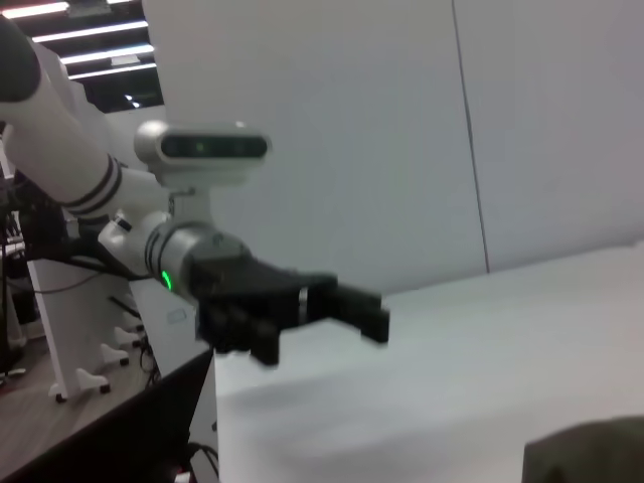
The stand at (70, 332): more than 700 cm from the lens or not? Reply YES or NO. NO
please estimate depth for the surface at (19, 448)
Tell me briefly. Estimated at 245 cm.
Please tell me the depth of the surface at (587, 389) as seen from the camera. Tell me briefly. 44 cm, roughly.
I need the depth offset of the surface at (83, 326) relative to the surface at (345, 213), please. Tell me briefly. 243 cm more distance.
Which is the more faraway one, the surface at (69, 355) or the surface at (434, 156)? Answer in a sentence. It's the surface at (69, 355).
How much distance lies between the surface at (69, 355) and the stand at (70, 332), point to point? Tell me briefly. Roughly 12 cm.
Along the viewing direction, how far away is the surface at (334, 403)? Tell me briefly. Depth: 51 cm.
